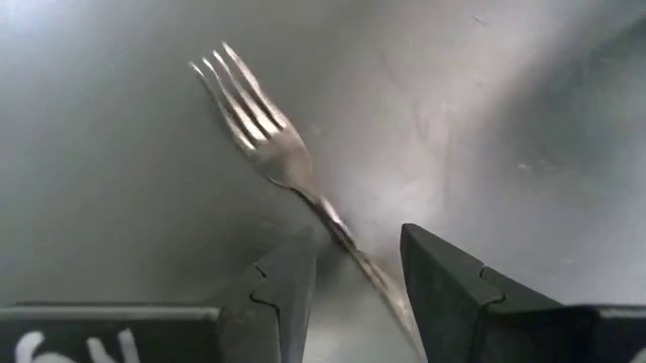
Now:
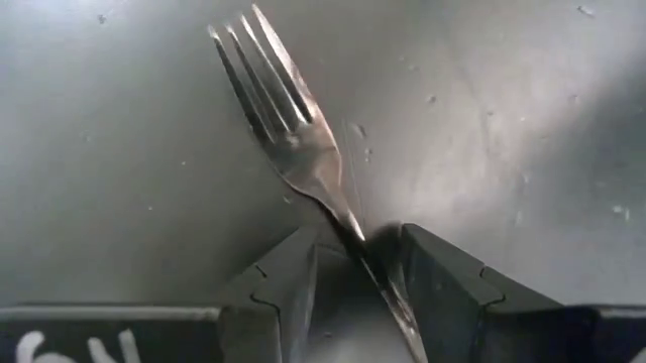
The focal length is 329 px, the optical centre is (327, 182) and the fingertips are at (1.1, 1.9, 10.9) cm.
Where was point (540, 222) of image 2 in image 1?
[472, 189]
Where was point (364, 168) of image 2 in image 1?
[328, 162]
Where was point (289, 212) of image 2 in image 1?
[273, 204]
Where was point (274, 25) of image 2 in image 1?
[240, 57]
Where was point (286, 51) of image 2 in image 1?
[253, 78]
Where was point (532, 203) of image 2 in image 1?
[464, 174]
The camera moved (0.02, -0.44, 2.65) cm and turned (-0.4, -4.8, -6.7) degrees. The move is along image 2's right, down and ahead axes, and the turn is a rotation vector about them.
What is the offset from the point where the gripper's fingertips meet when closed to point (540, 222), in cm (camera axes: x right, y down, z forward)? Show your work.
In image 1: (472, 189)
Lens distortion: small
With the camera's turn undone = (472, 189) rotated by (0.4, 4.8, 6.7) degrees = (504, 206)
Parallax in x = 504 - 540 = -36 px
Pixels from centre = 504 - 327 = 177 px
Depth = (focal length · move right - pixels from centre · move ahead) / parallax = (329 · 0.02 - 177 · 2.65) / (-36) = (6.58 - 469.05) / (-36) = -462.47 / (-36) = 12.8 cm
Right of the camera = (x - centre x) · depth / focal length = (540 - 327) · 12.8 / 329 = 8.3 cm
Down from the camera = (y - centre y) · depth / focal length = (222 - 182) · 12.8 / 329 = 1.6 cm
Offset = (right, down, depth) - fingertips = (8.3, 1.6, 12.8) - (1.1, 1.9, 10.9) = (7.2, -0.3, 1.9) cm
Is that point where the fingertips would close? no
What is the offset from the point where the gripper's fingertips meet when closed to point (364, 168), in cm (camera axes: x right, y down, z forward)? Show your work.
In image 1: (328, 162)
Lens distortion: small
With the camera's turn undone = (328, 162) rotated by (0.4, 4.8, 6.7) degrees = (358, 161)
Parallax in y = 161 - 168 = -7 px, too small to triangulate
Depth by eye ≈ 11.4 cm
Right of the camera = (x - centre x) · depth / focal length = (364 - 327) · 11.4 / 329 = 1.3 cm
Down from the camera = (y - centre y) · depth / focal length = (168 - 182) · 11.4 / 329 = -0.5 cm
Offset = (right, down, depth) - fingertips = (1.3, -0.5, 11.4) - (1.1, 1.9, 10.9) = (0.2, -2.4, 0.5) cm
Is that point where the fingertips would close? no
